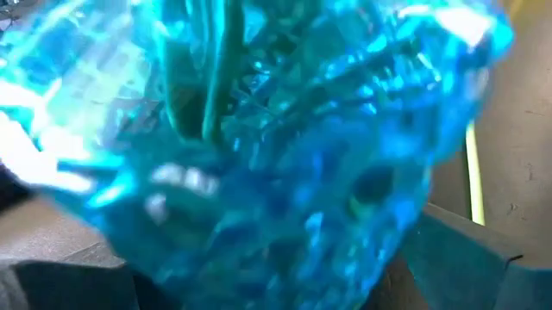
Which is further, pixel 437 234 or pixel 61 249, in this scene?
pixel 61 249

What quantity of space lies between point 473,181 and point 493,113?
0.065 m

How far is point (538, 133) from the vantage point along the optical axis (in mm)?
165

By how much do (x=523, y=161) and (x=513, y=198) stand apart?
29mm

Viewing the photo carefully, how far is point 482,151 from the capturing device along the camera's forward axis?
15.9 cm

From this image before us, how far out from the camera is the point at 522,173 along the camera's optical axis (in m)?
0.148

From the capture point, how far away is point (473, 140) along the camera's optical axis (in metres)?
0.163

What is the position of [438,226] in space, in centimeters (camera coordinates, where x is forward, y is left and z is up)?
(7.9, -4.6, -2.0)

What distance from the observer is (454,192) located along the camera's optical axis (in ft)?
0.467

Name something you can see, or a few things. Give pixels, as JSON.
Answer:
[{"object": "vase", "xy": [276, 155]}]

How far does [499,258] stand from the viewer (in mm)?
60

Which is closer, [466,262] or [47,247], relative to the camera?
[466,262]

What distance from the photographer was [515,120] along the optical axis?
0.572ft

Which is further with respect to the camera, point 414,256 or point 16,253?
point 16,253

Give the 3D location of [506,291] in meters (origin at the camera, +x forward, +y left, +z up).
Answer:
(0.059, -0.049, -0.029)

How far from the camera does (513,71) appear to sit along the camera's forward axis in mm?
209

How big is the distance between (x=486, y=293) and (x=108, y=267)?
8.2cm

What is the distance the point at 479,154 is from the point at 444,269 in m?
0.111
